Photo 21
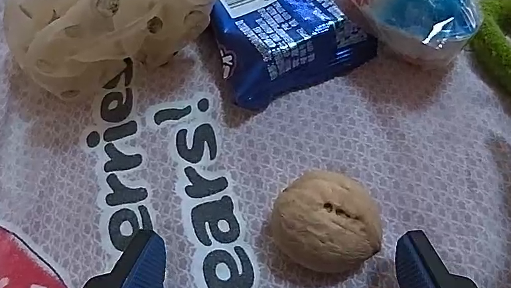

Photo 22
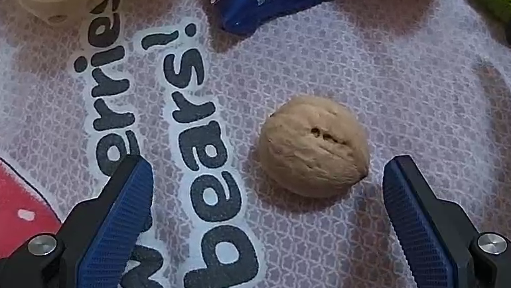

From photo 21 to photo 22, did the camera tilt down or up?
down
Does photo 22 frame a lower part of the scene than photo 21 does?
yes
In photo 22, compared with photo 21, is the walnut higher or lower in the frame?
higher
